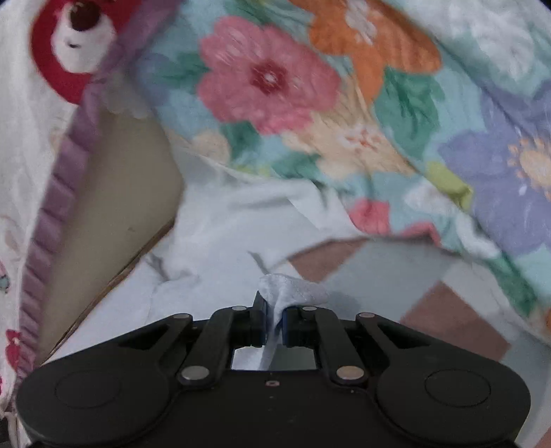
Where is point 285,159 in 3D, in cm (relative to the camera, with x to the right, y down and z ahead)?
(1.1, -7.2, 28.5)

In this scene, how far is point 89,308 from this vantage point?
14.79 inches

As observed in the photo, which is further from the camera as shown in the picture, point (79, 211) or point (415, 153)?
point (79, 211)

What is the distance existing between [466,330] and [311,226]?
15.4 cm

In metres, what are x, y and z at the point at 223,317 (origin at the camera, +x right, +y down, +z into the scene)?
(-0.018, 0.033, 0.086)

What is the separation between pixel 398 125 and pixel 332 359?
0.696 ft

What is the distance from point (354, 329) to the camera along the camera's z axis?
0.081 metres

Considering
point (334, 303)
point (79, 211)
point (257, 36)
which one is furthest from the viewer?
point (79, 211)

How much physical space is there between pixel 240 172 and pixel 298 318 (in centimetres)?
24.6

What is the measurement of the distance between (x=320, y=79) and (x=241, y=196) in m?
0.162

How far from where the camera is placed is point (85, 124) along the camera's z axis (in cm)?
23.5

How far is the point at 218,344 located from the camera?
6.7 cm

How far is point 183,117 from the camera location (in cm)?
28.4

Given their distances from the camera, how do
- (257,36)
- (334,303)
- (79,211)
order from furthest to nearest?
(79,211) > (257,36) > (334,303)

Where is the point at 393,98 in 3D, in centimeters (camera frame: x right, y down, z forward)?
(10.7, -11.5, 20.1)

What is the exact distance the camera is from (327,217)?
221 mm

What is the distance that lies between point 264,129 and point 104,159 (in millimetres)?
218

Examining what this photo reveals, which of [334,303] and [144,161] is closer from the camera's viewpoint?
[334,303]

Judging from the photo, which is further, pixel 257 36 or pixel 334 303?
pixel 257 36

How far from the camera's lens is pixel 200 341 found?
0.068 m

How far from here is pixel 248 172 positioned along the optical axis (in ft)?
1.021

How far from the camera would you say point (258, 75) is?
26.0 centimetres

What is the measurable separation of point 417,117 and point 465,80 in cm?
5.8
